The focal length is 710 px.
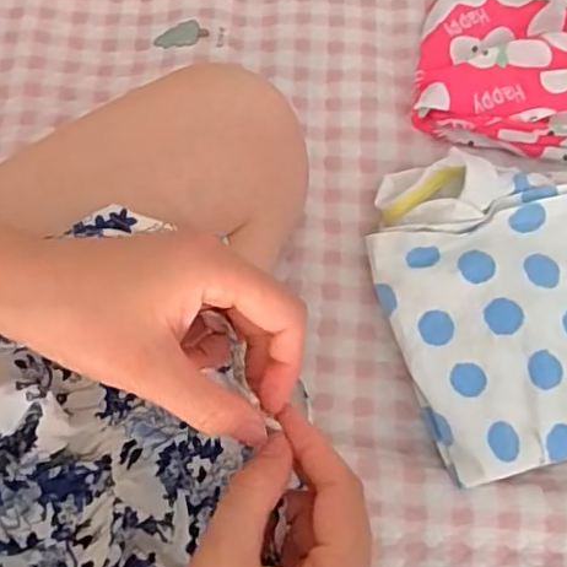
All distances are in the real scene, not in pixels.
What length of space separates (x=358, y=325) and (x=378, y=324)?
0.52 inches

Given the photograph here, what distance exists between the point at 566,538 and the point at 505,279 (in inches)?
5.97

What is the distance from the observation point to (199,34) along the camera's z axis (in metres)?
0.519

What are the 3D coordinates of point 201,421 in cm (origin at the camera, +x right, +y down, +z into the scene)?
(-3.3, 5.2, 27.7)

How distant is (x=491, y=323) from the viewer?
45.1cm

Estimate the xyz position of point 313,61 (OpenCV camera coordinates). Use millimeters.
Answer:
(21, -170, 524)

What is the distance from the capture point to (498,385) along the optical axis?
1.458ft

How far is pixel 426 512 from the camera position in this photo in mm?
439

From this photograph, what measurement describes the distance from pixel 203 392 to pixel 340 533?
7.0cm

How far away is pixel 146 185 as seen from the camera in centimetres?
37.7

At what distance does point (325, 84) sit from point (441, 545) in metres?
0.318

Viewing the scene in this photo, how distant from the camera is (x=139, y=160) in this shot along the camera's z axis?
0.377 meters

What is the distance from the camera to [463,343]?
17.76 inches

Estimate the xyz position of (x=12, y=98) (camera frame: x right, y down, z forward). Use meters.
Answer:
(-0.205, -0.140, 0.506)

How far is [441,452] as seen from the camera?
0.446 meters

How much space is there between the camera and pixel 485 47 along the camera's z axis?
501mm

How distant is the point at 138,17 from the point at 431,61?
0.230 metres
